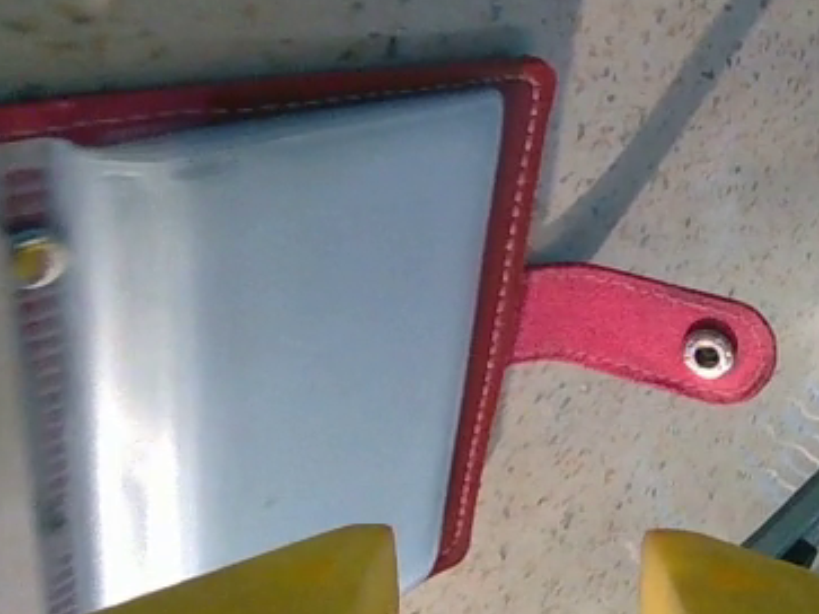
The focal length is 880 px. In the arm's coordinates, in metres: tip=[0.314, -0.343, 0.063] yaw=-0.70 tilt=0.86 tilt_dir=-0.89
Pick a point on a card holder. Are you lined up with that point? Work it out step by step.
Card holder: at (292, 287)
Going straight down, the gripper lands at: (280, 389)
Gap right in the picture ≈ 0.004 m
Gap up in the picture ≈ 0.014 m
Picture right, in the arm's axes = (cos(yaw), sin(yaw)) = (cos(-0.70), sin(-0.70)) = (0.765, -0.644)
Picture up, in the arm's axes = (-sin(yaw), cos(yaw)) = (0.644, 0.765)
Move = gap right * picture right + gap up * picture up = 0.004 * (0.765, -0.644) + 0.014 * (0.644, 0.765) = (0.012, 0.008) m
New position = tip + move = (0.314, -0.343) + (0.012, 0.008) = (0.326, -0.335) m
Length of the move = sqrt(0.012^2 + 0.008^2) = 0.014 m
Lined up (within 0.02 m)? 0.014 < 0.02, so yes
